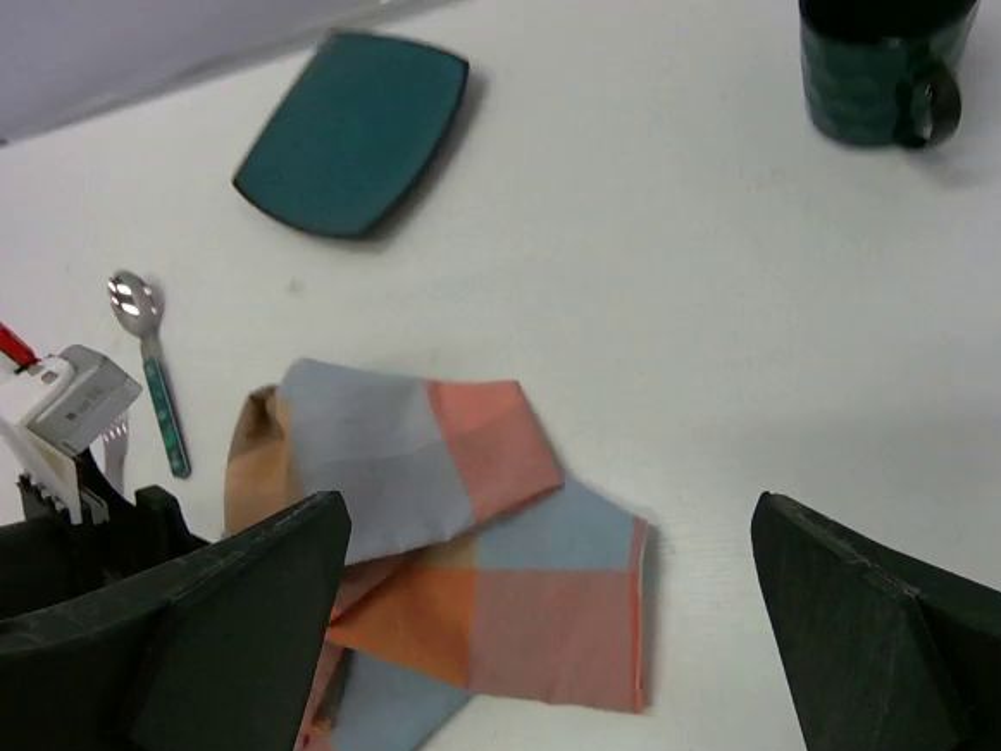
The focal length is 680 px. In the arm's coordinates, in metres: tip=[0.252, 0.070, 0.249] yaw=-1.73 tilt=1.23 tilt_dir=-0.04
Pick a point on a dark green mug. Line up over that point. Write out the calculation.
Dark green mug: pixel (879, 59)
Where the gripper would land: (703, 598)
Gap right in the picture ≈ 0.122 m
Gap up in the picture ≈ 0.258 m
Picture right, in the arm's axes = (cos(yaw), sin(yaw)) = (cos(-1.73), sin(-1.73)) = (-0.159, -0.987)
Picture up, in the arm's axes = (-sin(yaw), cos(yaw)) = (0.987, -0.159)
Move = gap right · picture right + gap up · picture up = 0.122 · (-0.159, -0.987) + 0.258 · (0.987, -0.159) = (0.235, -0.161) m
Target = tip + move = (0.252, 0.070) + (0.235, -0.161) = (0.487, -0.091) m
Length of the move = √(0.235² + (-0.161)²) = 0.285 m
Already lined up (within 0.02 m)? 0.285 ≥ 0.02, so no
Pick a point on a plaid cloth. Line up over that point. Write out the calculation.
Plaid cloth: pixel (491, 581)
Where the gripper would land: (703, 598)
Gap right in the picture ≈ -0.122 m
Gap up in the picture ≈ 0.013 m
Picture right, in the arm's axes = (cos(yaw), sin(yaw)) = (cos(-1.73), sin(-1.73)) = (-0.159, -0.987)
Picture up, in the arm's axes = (-sin(yaw), cos(yaw)) = (0.987, -0.159)
Move = gap right · picture right + gap up · picture up = -0.122 · (-0.159, -0.987) + 0.013 · (0.987, -0.159) = (0.032, 0.118) m
Target = tip + move = (0.252, 0.070) + (0.032, 0.118) = (0.284, 0.188) m
Length of the move = √(0.032² + 0.118²) = 0.122 m
Already lined up (within 0.02 m)? 0.122 ≥ 0.02, so no
